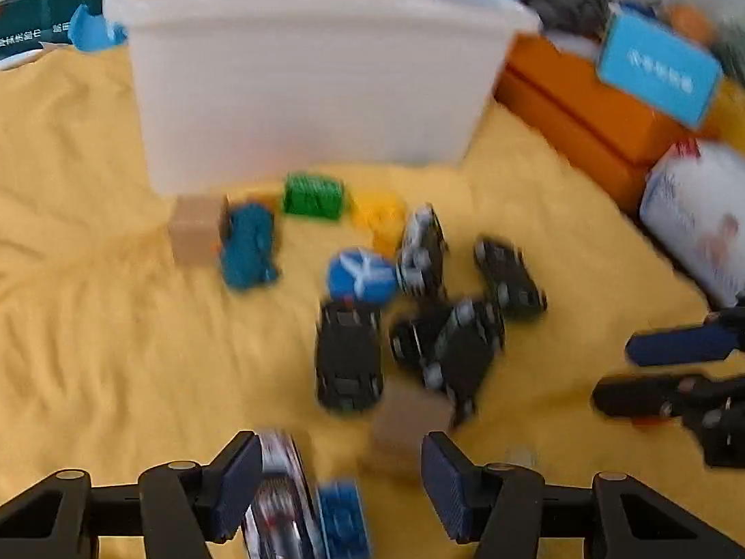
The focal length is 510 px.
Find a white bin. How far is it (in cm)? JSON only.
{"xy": [307, 68], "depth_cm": 26.1}
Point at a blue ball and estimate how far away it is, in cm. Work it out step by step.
Position in the image: (362, 273)
Edge pixels: (328, 271), (397, 280)
Size in pixels = sqrt((397 - 328)^2 + (280 - 271)^2) = 70 px
Real size: about 3.7 cm
Depth = focal length * real size / size in pixels = 510 * 3.7 / 70 = 27.0 cm
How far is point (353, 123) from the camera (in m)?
0.306
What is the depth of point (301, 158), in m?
0.316
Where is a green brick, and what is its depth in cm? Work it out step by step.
Position in the image: (313, 195)
Edge pixels: (283, 193), (348, 201)
Size in pixels = sqrt((348 - 283)^2 + (201 - 193)^2) = 65 px
Real size: about 4.0 cm
Depth = focal length * real size / size in pixels = 510 * 4.0 / 65 = 31.4 cm
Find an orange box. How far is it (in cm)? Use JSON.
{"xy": [567, 109], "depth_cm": 39.6}
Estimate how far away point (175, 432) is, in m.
0.205
